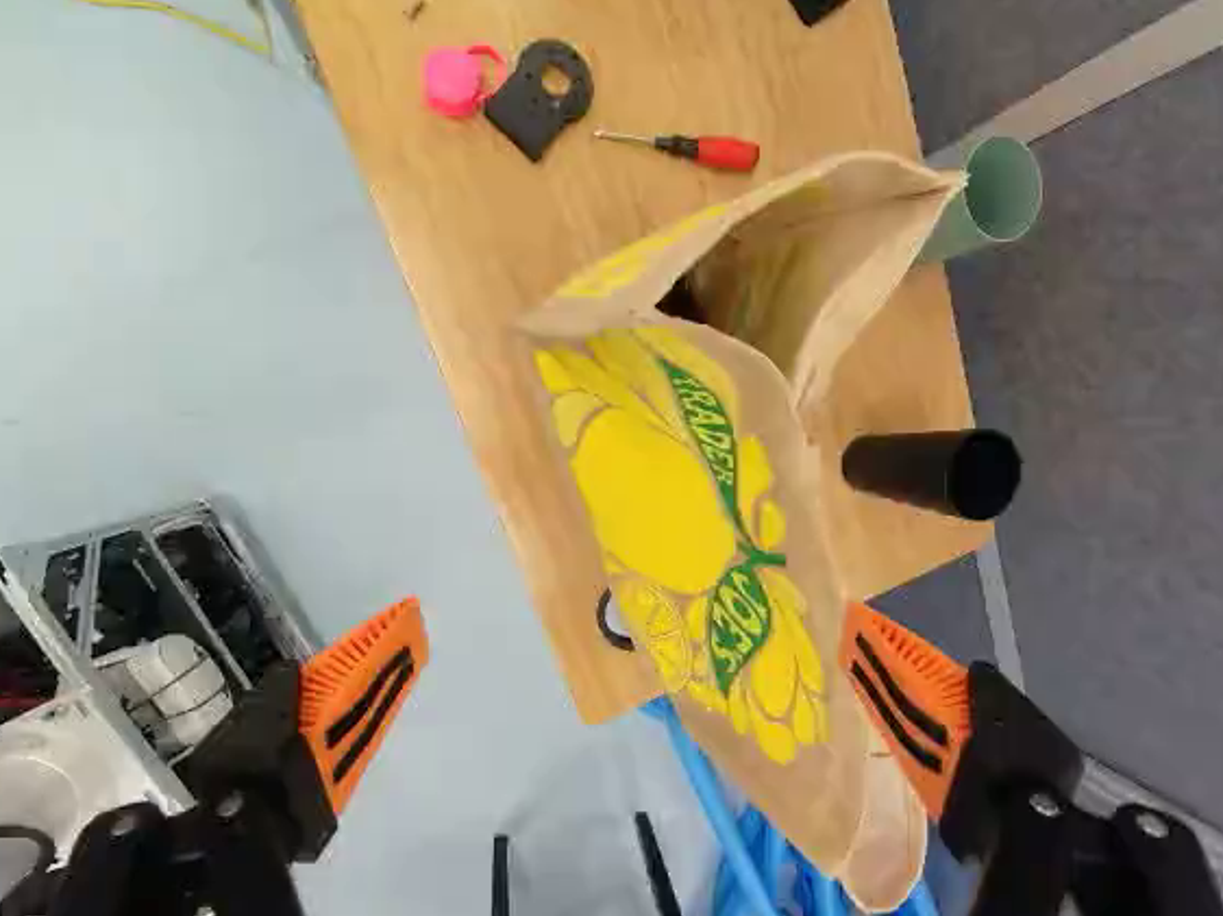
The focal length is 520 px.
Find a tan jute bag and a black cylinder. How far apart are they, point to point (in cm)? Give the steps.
Tan jute bag: at (677, 431), depth: about 38.6 cm
Black cylinder: at (967, 481), depth: about 53.7 cm
Gap in the image plane: about 31.6 cm
Depth gap = 53.7 - 38.6 = 15.1 cm
Total distance = sqrt(gap in the image plane^2 + depth gap^2) = sqrt(31.6^2 + 15.1^2) = 35.0 cm
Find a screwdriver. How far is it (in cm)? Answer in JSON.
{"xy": [721, 153], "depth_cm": 54.0}
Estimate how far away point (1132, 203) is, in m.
0.469
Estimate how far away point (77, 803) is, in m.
0.602
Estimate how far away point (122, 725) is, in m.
0.618
